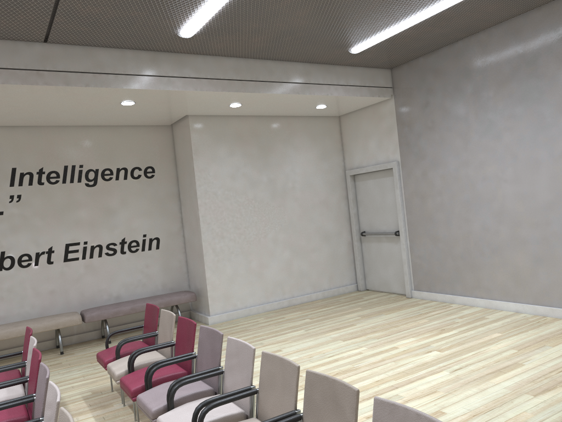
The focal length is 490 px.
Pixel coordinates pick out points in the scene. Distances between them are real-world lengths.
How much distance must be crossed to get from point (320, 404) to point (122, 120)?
6.47 m

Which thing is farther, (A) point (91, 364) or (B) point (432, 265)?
(B) point (432, 265)

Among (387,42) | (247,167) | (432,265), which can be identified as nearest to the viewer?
(387,42)

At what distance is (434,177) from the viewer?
7.88 m

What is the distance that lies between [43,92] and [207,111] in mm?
2687

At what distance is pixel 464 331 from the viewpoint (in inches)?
245

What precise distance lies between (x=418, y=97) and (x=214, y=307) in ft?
15.9

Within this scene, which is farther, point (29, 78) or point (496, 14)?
point (496, 14)

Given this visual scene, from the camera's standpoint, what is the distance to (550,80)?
615 centimetres

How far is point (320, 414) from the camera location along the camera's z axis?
2631 millimetres

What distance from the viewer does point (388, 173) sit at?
884cm

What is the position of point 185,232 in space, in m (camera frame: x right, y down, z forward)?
(-1.73, 0.37, 8.80)

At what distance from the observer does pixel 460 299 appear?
763cm

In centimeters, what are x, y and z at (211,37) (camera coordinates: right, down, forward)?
(-87, -215, 602)

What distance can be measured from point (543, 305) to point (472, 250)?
1.26 metres

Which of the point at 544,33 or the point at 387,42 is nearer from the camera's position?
the point at 544,33

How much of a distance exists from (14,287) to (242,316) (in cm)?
361

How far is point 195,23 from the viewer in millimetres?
5437

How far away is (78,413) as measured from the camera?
190 inches

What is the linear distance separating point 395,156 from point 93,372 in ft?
19.1

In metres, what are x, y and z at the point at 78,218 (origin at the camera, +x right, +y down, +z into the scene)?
(-3.32, 0.12, 7.96)

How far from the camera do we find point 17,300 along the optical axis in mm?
7453

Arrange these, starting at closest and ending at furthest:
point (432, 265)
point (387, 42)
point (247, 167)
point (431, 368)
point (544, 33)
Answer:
point (431, 368) < point (544, 33) < point (387, 42) < point (432, 265) < point (247, 167)
